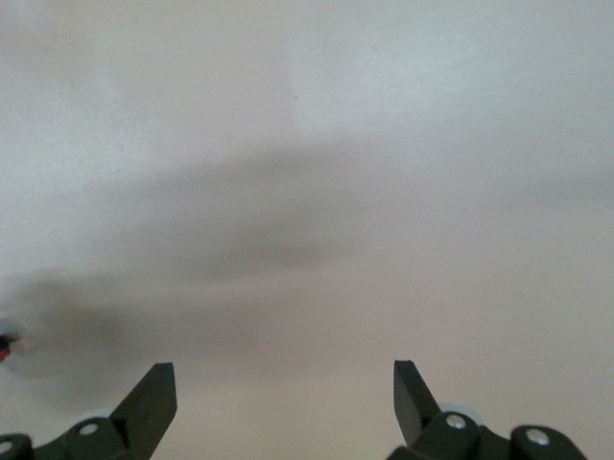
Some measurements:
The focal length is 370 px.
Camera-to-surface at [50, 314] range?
0.542 metres
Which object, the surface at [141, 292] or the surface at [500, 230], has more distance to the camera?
the surface at [141, 292]
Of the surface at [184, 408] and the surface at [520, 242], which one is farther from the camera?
the surface at [184, 408]
